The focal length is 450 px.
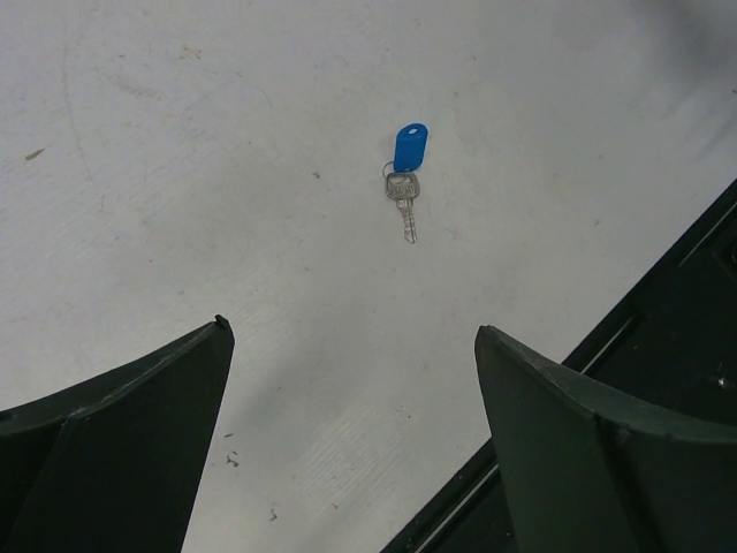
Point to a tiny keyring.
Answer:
(390, 173)

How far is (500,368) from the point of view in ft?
0.40

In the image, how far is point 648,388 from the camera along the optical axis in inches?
13.53

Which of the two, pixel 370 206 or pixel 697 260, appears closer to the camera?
pixel 370 206

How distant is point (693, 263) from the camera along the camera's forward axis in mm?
369

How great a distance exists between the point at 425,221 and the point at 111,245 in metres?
0.21

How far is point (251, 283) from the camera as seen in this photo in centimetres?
30.5

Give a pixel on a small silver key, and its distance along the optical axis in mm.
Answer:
(403, 205), 332 mm

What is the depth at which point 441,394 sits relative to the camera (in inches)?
12.42

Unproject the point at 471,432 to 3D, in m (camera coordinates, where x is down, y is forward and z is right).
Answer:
(0.105, 0.315, 0.074)

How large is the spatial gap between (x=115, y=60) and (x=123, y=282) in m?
0.16

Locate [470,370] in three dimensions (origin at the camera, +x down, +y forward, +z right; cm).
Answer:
(6.3, 32.2, 7.4)

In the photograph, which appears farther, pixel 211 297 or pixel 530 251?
pixel 530 251

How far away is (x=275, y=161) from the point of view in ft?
1.05

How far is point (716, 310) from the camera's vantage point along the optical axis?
364 millimetres

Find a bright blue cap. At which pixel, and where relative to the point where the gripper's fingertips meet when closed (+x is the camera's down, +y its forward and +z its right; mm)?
(409, 146), offset (-109, 158, 34)

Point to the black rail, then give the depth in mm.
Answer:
(679, 301), 361 mm

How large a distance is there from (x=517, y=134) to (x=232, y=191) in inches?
8.86

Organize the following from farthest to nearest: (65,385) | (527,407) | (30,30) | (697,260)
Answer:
(697,260) > (30,30) > (65,385) > (527,407)

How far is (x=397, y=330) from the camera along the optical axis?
31.7cm

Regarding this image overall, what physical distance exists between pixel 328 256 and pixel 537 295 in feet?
0.52
